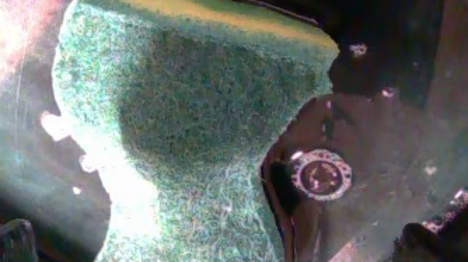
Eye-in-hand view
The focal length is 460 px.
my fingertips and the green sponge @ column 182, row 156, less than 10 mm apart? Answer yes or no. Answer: No.
